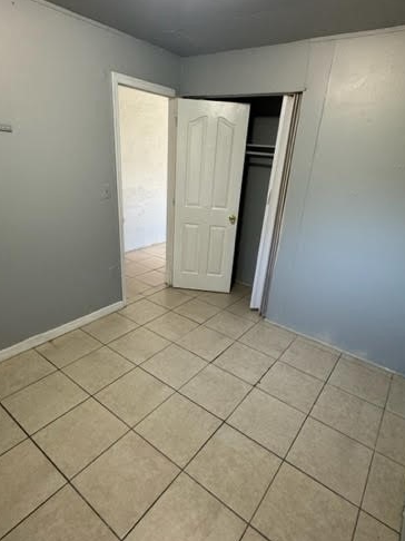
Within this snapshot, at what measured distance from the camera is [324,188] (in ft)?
7.50

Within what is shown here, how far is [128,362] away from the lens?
85.6 inches

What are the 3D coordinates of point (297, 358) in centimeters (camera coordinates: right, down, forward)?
(79, 74, 233)

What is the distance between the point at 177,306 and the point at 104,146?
1649 mm

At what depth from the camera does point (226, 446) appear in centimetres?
156

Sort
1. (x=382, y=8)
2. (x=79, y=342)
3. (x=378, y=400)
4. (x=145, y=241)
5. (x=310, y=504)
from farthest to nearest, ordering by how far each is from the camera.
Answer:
1. (x=145, y=241)
2. (x=79, y=342)
3. (x=378, y=400)
4. (x=382, y=8)
5. (x=310, y=504)

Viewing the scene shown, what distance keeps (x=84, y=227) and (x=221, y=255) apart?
1.50m

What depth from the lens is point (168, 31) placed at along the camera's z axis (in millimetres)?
2206

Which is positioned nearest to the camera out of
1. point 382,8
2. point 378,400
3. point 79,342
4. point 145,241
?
point 382,8

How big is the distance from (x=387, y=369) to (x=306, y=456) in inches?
47.3

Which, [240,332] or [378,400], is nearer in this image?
[378,400]

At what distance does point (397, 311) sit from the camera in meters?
2.13

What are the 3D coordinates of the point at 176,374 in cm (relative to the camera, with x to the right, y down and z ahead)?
(-19, 77, 207)

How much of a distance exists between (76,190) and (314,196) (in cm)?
192

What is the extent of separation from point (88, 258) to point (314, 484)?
2.27m

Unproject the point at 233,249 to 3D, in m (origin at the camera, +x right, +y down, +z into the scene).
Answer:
(0.35, -0.23, 3.24)

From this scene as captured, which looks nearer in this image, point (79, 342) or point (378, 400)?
point (378, 400)

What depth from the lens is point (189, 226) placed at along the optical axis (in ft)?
10.5

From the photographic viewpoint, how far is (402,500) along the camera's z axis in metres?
1.35

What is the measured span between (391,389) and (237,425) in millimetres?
1259

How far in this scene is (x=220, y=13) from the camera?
6.13 ft

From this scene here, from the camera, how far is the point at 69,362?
2.14m

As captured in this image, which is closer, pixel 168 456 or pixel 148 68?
pixel 168 456
